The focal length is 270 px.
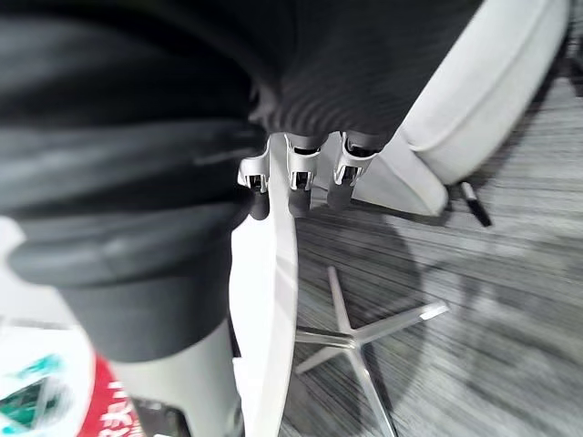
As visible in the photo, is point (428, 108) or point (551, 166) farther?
point (551, 166)

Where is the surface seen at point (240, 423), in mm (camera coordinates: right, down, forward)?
(-13, 57, 81)

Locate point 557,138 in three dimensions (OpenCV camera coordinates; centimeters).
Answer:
(52.9, -17.5, 52.1)

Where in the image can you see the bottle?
[56, 405]

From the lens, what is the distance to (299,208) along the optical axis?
17.2 cm

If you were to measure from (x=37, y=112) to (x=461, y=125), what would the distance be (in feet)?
1.43

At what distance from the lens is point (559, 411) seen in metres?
0.42

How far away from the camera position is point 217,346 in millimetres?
66

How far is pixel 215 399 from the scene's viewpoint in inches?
2.69

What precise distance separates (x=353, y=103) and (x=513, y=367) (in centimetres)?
63.6

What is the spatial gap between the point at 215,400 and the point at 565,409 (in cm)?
63.0

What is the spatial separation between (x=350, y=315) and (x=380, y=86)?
761 mm

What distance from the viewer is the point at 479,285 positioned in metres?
0.56

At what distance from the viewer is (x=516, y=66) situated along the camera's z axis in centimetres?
34.0

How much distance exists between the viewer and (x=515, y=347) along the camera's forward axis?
1.611 feet

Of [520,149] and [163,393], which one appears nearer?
[163,393]

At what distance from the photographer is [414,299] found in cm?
64.6

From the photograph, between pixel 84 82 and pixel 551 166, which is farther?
pixel 551 166
